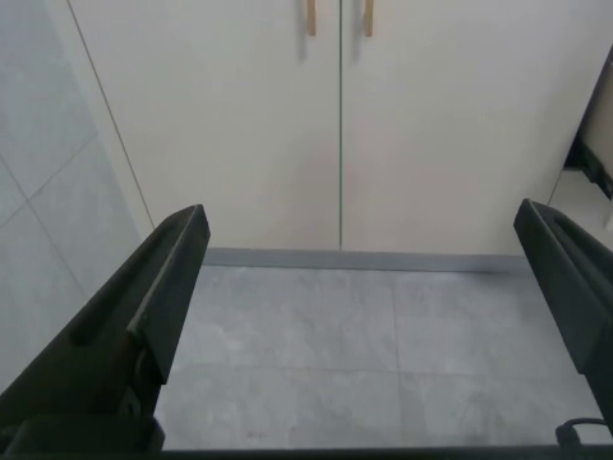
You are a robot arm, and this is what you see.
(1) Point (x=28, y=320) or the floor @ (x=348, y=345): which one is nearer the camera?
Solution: point (x=28, y=320)
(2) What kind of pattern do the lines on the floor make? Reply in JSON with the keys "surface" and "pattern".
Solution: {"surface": "floor", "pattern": "tile grid"}
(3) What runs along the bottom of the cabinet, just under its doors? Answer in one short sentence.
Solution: A grey strip runs along the bottom, just under the cabinet doors.
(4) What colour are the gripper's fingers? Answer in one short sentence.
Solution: The gripper's fingers are black.
